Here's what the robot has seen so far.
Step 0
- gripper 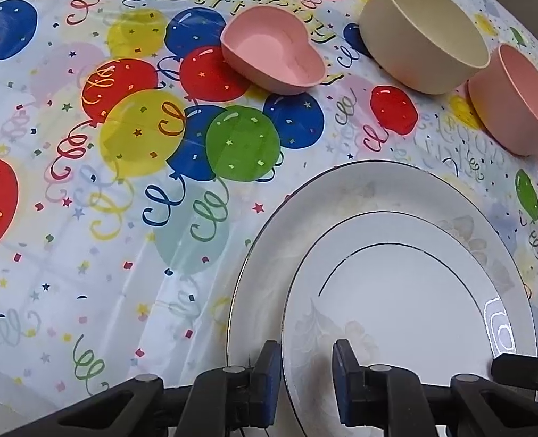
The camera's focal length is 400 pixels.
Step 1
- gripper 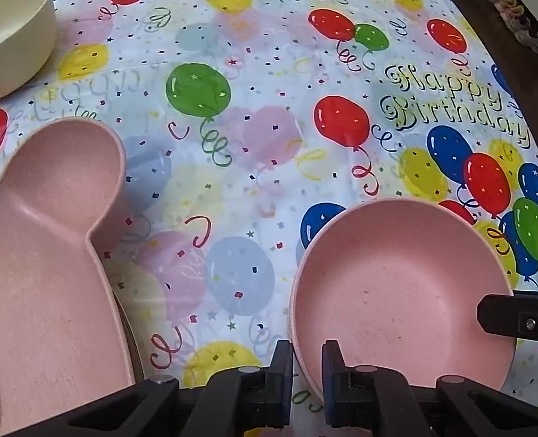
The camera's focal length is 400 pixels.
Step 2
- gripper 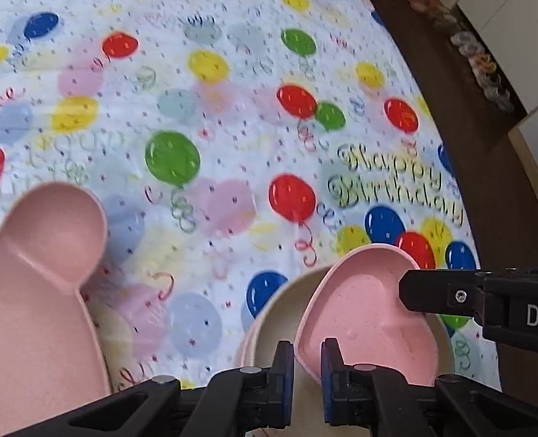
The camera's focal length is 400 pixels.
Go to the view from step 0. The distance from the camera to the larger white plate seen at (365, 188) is twenty centimetres.
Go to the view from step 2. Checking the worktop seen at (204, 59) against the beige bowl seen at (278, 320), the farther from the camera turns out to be the worktop.
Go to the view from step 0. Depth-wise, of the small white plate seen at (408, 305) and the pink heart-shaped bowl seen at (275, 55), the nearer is the small white plate.
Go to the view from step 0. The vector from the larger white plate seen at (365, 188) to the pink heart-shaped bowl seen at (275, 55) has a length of twelve centimetres.
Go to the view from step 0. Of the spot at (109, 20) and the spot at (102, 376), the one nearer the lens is the spot at (102, 376).
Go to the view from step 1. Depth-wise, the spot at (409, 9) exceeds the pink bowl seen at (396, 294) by sixteen centimetres.
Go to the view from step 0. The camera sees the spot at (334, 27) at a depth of thirty centimetres.
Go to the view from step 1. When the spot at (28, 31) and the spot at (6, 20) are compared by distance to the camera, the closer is the spot at (28, 31).
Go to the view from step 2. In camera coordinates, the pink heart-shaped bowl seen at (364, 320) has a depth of eighteen centimetres.
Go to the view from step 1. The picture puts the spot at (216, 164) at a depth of twenty-five centimetres.
